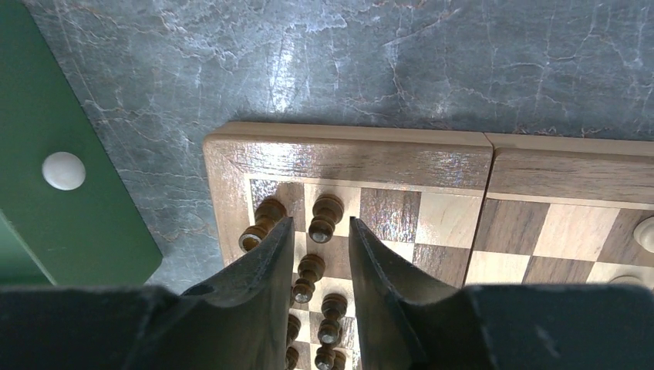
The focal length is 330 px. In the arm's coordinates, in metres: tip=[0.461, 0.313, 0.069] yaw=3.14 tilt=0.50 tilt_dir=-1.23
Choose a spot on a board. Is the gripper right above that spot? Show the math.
Board: at (405, 176)
Going straight down, the gripper lands at: (327, 206)
Error right in the picture ≈ 0.037 m
Error up in the picture ≈ 0.015 m
Picture right, in the arm's axes = (cos(yaw), sin(yaw)) = (cos(3.14), sin(3.14)) = (-1.000, 0.002)
Picture up, in the arm's axes = (-sin(yaw), cos(yaw)) = (-0.002, -1.000)
Move = error right × picture right + error up × picture up = 0.037 × (-1.000, 0.002) + 0.015 × (-0.002, -1.000) = (-0.037, -0.015) m
New position = tip + move = (0.461, 0.313) + (-0.037, -0.015) = (0.424, 0.298) m
Length of the move = √((-0.037)² + (-0.015)²) = 0.040 m
Lined up (within 0.02 m)? 0.040 ≥ 0.02, so no
